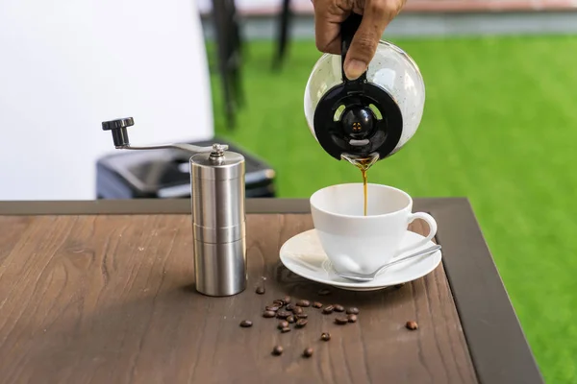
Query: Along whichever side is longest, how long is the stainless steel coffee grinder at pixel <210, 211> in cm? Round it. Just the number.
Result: 19
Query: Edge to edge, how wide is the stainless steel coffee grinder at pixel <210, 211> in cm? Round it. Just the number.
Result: 5
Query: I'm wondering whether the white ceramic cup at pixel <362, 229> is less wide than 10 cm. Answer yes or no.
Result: Yes
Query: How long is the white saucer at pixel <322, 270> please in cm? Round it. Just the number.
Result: 15
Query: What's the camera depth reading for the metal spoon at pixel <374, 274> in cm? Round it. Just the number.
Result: 116
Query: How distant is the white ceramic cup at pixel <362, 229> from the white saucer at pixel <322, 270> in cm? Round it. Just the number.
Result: 7
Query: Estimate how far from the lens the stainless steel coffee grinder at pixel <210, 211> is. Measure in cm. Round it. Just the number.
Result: 113
